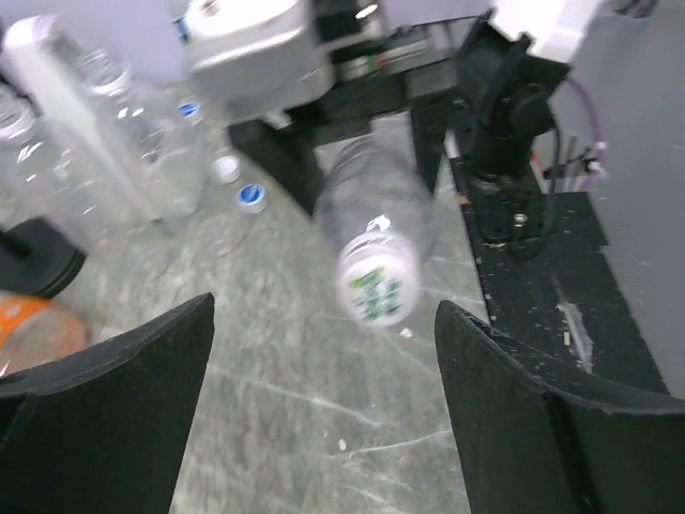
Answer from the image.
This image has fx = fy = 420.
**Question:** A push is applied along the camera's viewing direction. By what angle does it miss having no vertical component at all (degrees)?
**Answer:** 57

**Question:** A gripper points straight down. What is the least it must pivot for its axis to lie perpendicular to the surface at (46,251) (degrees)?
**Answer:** 4

